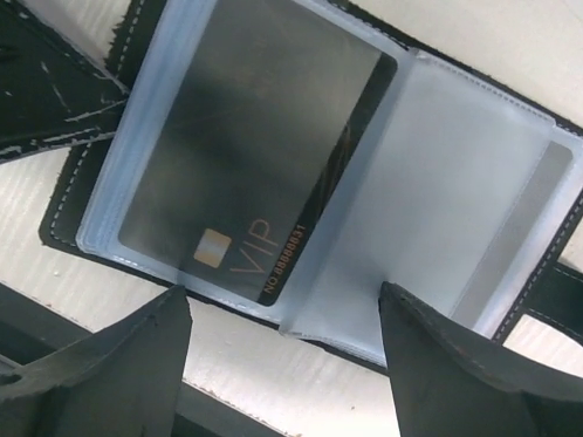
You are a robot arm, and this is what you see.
### farther from camera: the spot at pixel (157,333) than the spot at pixel (439,115)? Return JSON.
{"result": false}

### I want to know how far the spot at pixel (244,13) is from the camera. [m] Return JSON.
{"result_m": 0.127}

### i need the depth for the spot at pixel (12,323)
[m] Return JSON.
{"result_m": 0.155}

### In this picture, how far from the camera is the spot at pixel (503,103) in m? Return JSON.
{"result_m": 0.139}

